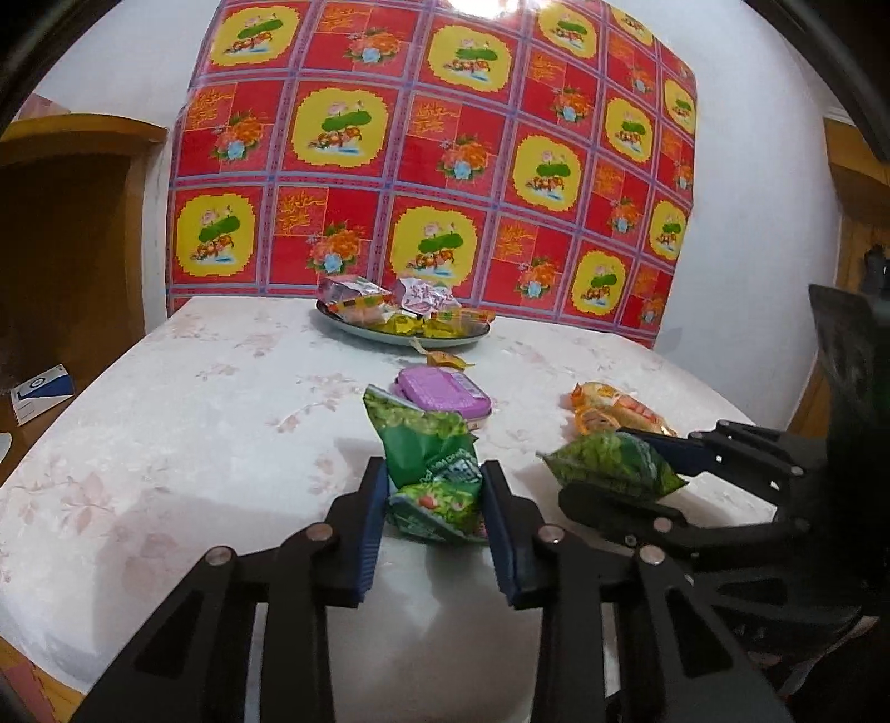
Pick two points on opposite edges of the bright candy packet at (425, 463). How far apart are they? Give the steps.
True span ≈ 3.2 cm
Edge pixels: (388, 471), (475, 453)
Apparent span = √((475 − 388)² + (471 − 453)²) = 89 px
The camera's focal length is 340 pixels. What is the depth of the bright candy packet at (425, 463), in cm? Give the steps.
Distance = focal length × true span / apparent span = 340 × 3.2 / 89 = 12.2 cm
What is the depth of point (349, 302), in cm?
25.6
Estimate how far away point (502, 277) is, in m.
0.47
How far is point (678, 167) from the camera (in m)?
0.43
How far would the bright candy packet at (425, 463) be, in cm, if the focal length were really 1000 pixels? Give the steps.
Distance = focal length × true span / apparent span = 1000 × 3.2 / 89 = 36.0 cm
